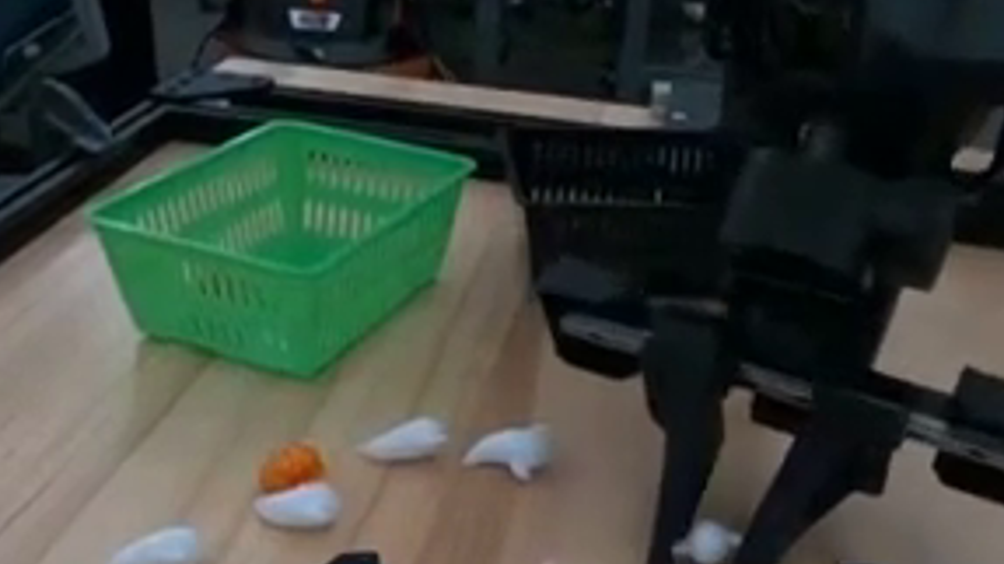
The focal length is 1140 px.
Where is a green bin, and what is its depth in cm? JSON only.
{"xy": [316, 274], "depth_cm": 43.9}
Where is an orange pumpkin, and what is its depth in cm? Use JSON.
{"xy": [292, 467], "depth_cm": 40.4}
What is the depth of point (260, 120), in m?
0.70
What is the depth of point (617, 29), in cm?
316.2
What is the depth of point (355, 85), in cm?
78.5
